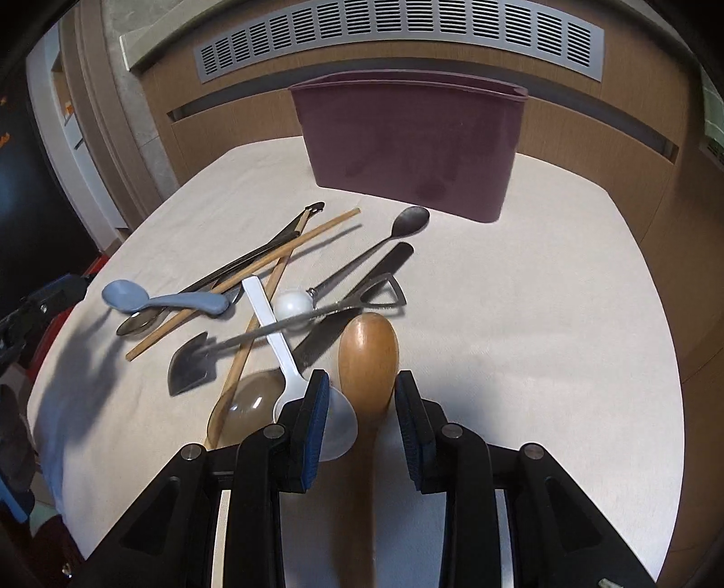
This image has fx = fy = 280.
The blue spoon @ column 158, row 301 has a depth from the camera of 17.4cm.
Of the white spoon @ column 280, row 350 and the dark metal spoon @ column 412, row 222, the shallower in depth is the white spoon.
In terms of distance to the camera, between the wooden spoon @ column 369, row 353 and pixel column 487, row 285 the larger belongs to pixel column 487, row 285.
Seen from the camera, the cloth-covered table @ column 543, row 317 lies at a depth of 14.1cm.
